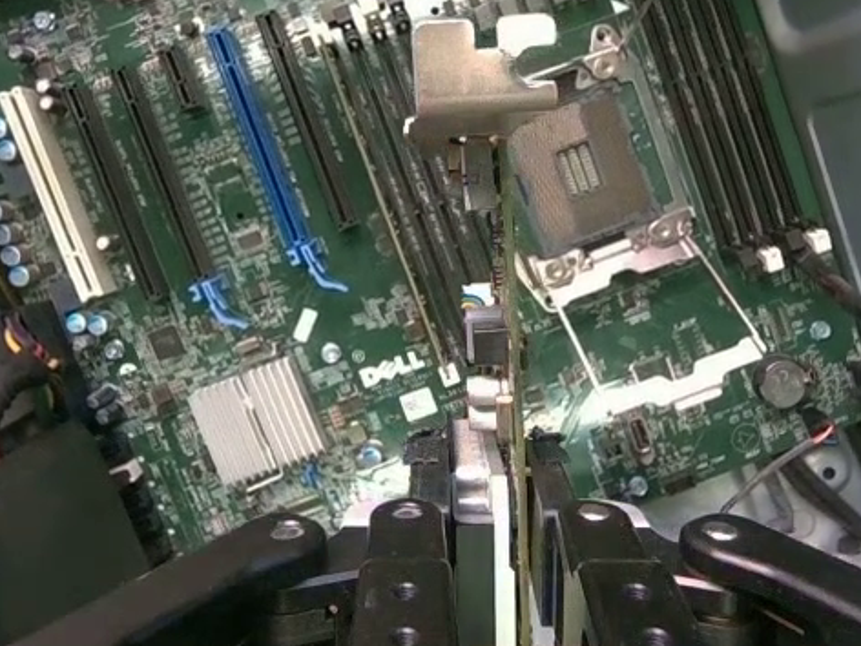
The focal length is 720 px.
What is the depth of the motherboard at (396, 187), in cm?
29.3
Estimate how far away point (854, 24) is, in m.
0.243
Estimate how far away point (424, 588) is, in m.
0.083
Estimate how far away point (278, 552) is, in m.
0.094
